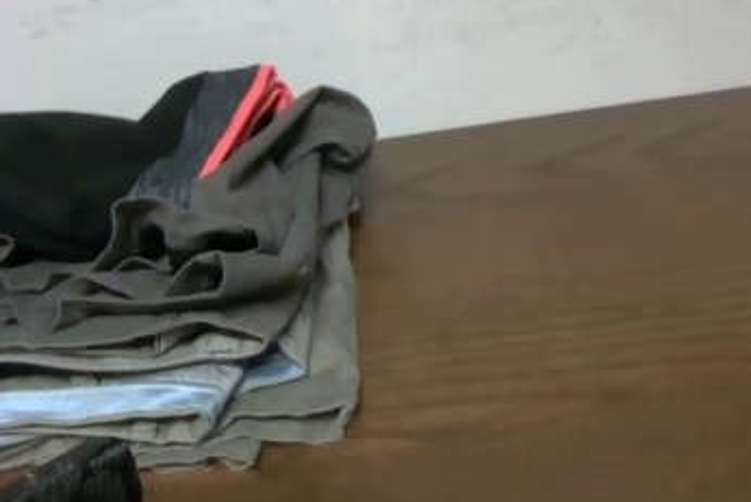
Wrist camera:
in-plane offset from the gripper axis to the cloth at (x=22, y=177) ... 256 mm left / 79 mm down
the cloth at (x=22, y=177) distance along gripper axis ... 295 mm
